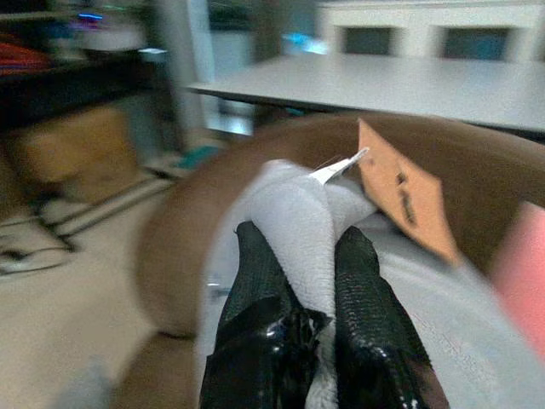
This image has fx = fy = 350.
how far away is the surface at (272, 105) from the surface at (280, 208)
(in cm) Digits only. 79
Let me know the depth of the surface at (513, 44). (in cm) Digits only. 103
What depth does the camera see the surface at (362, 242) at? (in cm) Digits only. 7
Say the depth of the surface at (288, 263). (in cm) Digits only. 6
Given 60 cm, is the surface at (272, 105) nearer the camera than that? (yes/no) no
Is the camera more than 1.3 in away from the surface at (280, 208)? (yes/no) yes
